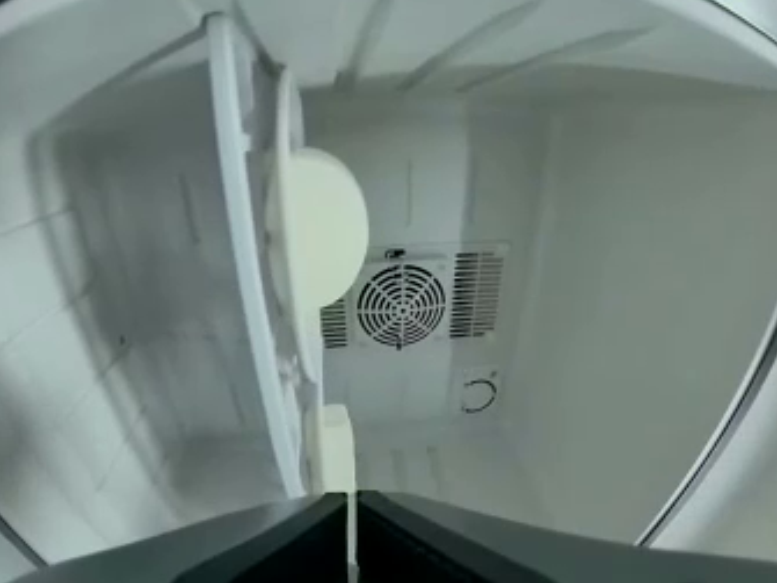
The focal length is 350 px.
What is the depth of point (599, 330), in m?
0.23
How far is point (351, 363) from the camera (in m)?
0.35
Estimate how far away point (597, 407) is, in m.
0.24
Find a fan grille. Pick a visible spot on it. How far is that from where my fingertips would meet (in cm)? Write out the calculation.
Where the fingertips would meet: pixel (372, 488), depth ≈ 11.0 cm
Fan grille: pixel (402, 300), depth ≈ 30.6 cm
Ahead = object depth - fingertip depth = 30.6 - 11.0 = 19.6 cm
Right of the fingertips ≈ 4.0 cm
Down from the fingertips ≈ -7.6 cm
Distance = sqrt(ahead^2 + right^2 + down^2) = sqrt(19.6^2 + 4.0^2 + (-7.6)^2) = 21.4 cm
